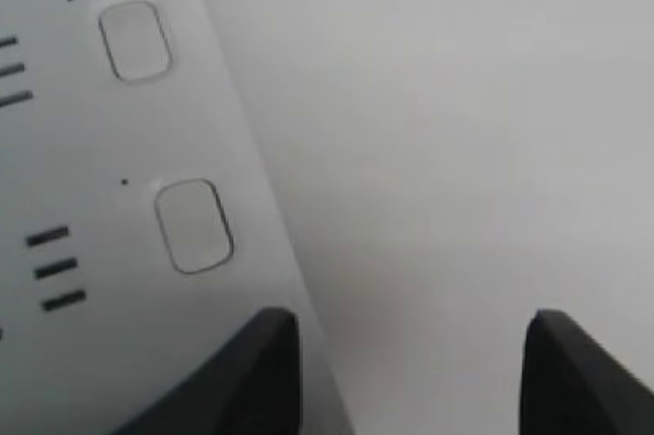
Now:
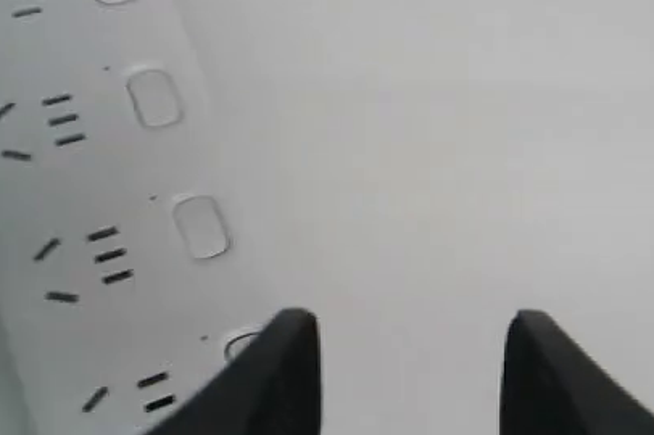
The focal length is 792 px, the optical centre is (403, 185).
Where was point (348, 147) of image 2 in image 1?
[416, 114]
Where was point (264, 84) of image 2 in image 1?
[302, 28]
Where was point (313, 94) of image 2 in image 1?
[368, 41]
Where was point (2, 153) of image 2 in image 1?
out of view
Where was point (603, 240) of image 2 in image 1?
out of view
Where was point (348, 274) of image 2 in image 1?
[413, 292]
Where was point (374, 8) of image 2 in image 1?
out of view
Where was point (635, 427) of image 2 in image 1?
on the gripper
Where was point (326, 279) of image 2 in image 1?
[381, 299]
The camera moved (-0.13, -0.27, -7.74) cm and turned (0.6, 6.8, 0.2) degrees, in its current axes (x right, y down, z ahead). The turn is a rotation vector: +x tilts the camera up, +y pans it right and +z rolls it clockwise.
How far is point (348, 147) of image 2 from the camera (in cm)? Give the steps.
Match in image 1: (416, 114)
Lens distortion: small
With the camera's turn undone = (416, 114) rotated by (-0.6, -6.8, -0.2) degrees = (322, 122)
Disparity in x = 322 - 348 = -26 px
Pixels from centre = 322 - 403 = -81 px
Depth = (focal length · move right - pixels from centre · move ahead) / disparity = (792 · (-0.13) - (-81) · (-7.74)) / (-26) = (-102.96 - 626.94) / (-26) = -729.9 / (-26) = 28.1 cm
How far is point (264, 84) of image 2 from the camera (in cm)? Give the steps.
Match in image 1: (302, 28)
Lens distortion: small
With the camera's turn undone = (302, 28) rotated by (-0.6, -6.8, -0.2) degrees = (204, 34)
Disparity in x = 204 - 264 = -60 px
Pixels from centre = 204 - 403 = -199 px
Depth = (focal length · move right - pixels from centre · move ahead) / disparity = (792 · (-0.13) - (-199) · (-7.74)) / (-60) = (-102.96 - 1540.26) / (-60) = -1643.22 / (-60) = 27.4 cm
